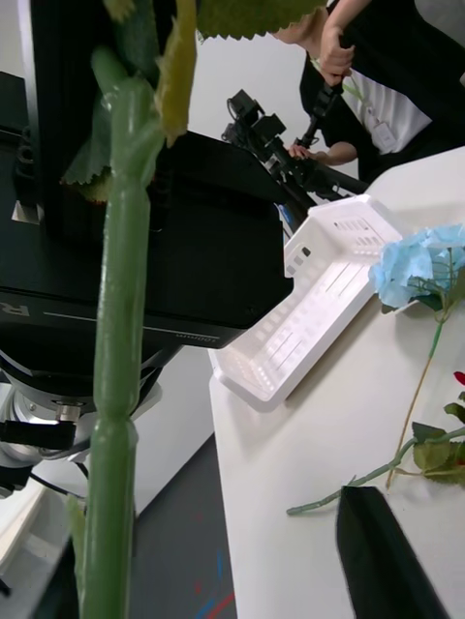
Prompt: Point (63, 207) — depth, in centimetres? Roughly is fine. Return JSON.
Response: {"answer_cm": 9}

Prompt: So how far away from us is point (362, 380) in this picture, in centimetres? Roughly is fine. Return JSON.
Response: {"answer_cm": 49}

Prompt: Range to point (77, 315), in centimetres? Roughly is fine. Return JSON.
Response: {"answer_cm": 10}

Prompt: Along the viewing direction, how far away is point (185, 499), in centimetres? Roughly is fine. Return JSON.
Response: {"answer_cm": 237}

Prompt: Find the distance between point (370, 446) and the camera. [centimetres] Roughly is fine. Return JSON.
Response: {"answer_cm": 41}

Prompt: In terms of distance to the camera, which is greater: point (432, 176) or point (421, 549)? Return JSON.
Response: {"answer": "point (432, 176)"}

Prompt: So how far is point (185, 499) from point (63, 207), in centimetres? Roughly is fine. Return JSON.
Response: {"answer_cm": 259}

